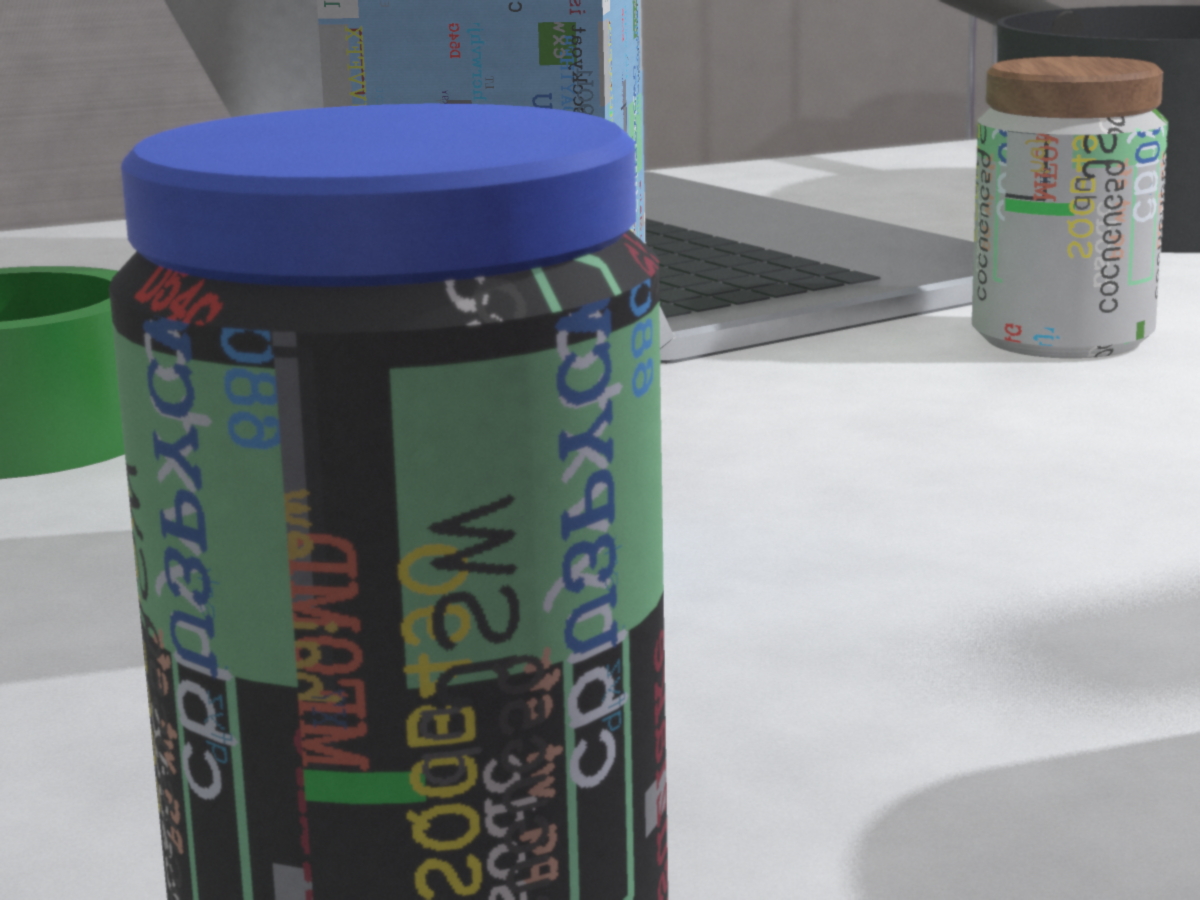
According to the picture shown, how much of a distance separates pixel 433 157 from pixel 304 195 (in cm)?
2.3

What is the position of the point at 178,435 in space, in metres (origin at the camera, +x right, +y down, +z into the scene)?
(-0.059, -0.002, 0.292)

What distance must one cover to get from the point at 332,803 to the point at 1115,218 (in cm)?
51.4

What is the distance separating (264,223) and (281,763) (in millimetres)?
78

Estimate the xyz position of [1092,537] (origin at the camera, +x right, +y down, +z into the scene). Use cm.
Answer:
(13.7, 2.4, 57.6)

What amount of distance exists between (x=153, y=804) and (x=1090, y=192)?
0.439 m

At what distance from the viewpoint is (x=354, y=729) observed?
29.4 centimetres

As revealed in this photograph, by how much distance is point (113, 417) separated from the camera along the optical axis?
2.188 ft

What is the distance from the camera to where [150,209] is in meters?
0.290

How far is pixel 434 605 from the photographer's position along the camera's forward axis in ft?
0.949

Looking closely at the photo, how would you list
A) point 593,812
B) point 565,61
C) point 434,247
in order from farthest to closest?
point 565,61, point 593,812, point 434,247

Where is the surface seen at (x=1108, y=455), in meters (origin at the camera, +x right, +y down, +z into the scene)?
(0.159, 0.002, 0.648)

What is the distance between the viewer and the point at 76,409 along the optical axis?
0.655 meters

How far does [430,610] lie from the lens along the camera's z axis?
28.9cm

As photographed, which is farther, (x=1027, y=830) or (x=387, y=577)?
(x=1027, y=830)

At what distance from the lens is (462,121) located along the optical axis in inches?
12.75

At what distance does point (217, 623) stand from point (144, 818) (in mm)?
145

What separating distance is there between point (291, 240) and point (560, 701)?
0.078 metres

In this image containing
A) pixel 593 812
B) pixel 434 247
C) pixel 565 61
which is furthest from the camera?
pixel 565 61

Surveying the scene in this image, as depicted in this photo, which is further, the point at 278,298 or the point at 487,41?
the point at 487,41

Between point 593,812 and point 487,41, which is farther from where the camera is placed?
point 487,41

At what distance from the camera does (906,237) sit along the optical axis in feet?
3.027

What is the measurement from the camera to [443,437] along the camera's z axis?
0.283 metres
